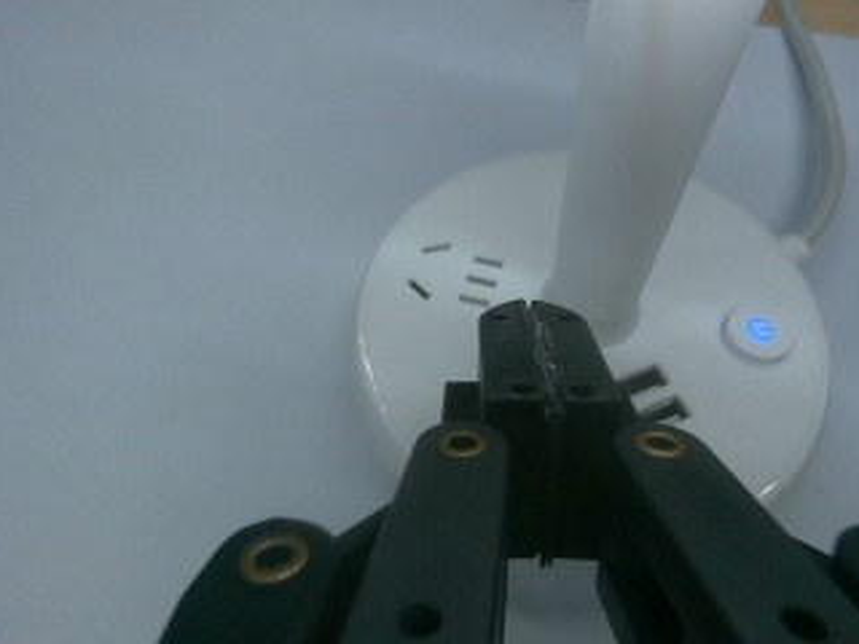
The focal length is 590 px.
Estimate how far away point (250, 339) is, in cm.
17.5
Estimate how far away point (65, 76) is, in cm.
24.0
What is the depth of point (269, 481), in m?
0.153
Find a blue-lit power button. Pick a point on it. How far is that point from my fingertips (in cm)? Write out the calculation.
Where the fingertips would meet: at (514, 355), depth ≈ 11.2 cm
Blue-lit power button: at (755, 331), depth ≈ 14.1 cm
Forward = object depth - fingertip depth = 14.1 - 11.2 = 2.9 cm
Right of the fingertips ≈ 6.0 cm
Down from the fingertips ≈ -0.4 cm
Total distance = √(forward² + right² + down²) = √(2.9² + 6.0² + (-0.4)²) = 6.7 cm
